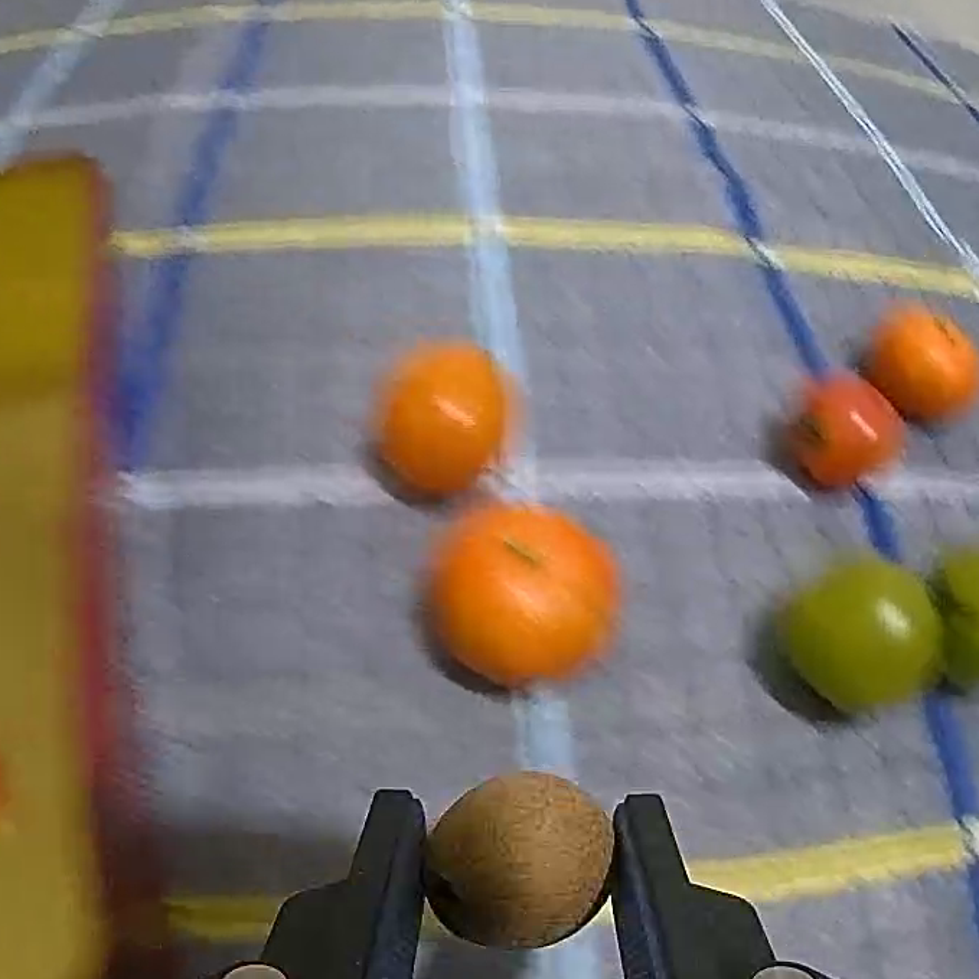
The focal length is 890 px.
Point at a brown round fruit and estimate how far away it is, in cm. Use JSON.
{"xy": [521, 857], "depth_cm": 10.7}
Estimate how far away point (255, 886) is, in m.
0.171
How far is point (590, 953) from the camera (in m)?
0.171
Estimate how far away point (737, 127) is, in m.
0.361
